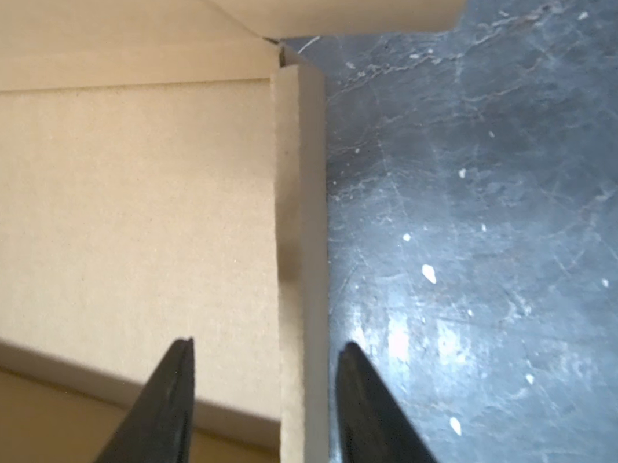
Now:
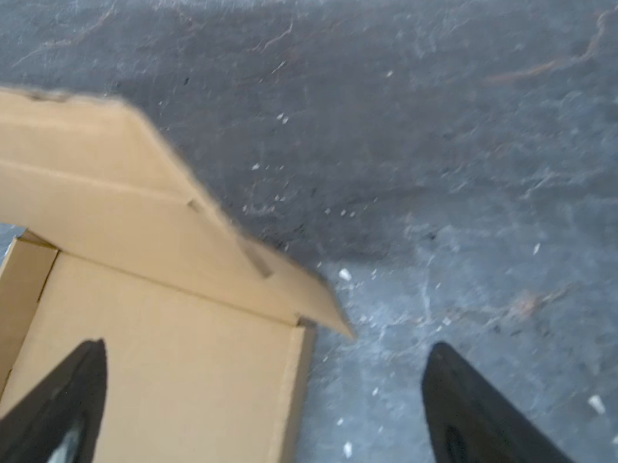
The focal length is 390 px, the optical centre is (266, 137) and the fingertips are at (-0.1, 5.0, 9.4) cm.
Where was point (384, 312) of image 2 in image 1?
[456, 28]
